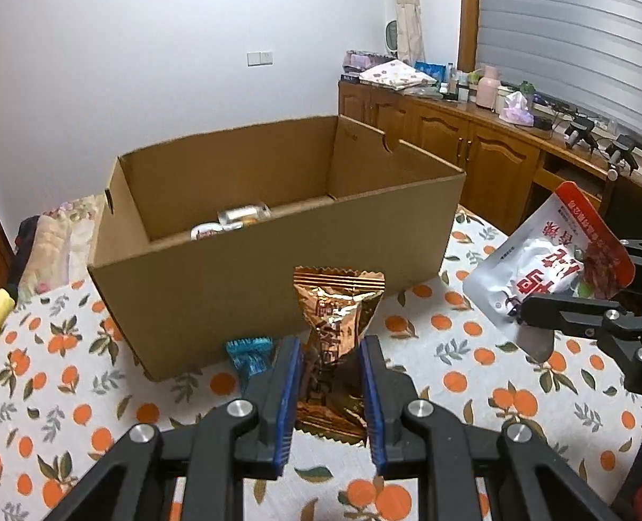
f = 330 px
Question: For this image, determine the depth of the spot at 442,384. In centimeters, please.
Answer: Estimated at 23.5 cm.

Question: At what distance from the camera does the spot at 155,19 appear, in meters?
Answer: Close to 1.299 m.

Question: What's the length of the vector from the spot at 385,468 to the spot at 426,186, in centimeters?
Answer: I'd say 22.3 cm.

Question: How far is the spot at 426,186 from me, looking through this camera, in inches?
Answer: Its depth is about 9.7 in.

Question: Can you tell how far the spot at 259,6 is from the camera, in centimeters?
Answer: About 153.6 cm.

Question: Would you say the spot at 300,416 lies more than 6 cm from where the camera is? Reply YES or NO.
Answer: YES

